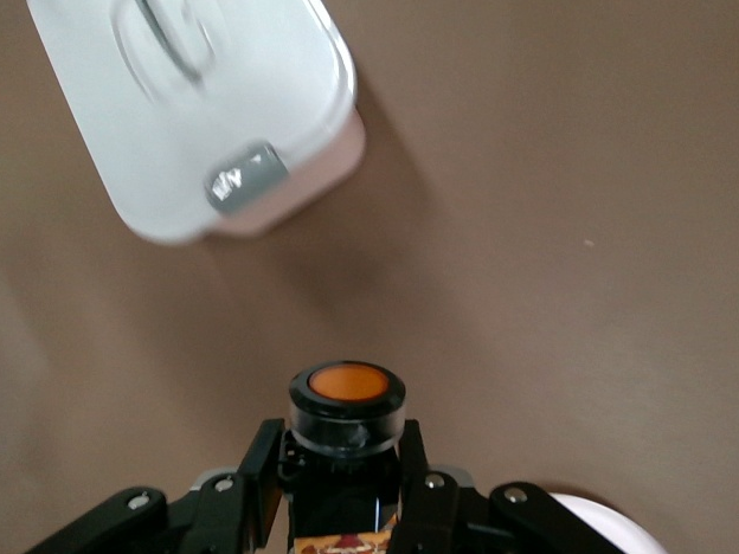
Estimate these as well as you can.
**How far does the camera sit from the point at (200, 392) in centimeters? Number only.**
52.3

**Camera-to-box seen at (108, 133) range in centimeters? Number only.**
39.6

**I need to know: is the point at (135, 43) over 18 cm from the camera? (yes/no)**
yes

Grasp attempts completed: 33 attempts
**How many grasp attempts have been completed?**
33 attempts

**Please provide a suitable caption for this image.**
A robotic gripper holds an item near a lidded container on a plain surface.

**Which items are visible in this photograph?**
The photograph shows a lidded container, black gripper parts, a black cylindrical object with an orange top, part of a patterned item, and part of a white round object.

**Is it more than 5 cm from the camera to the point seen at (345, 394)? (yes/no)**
yes

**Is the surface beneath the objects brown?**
Yes, it is brown.

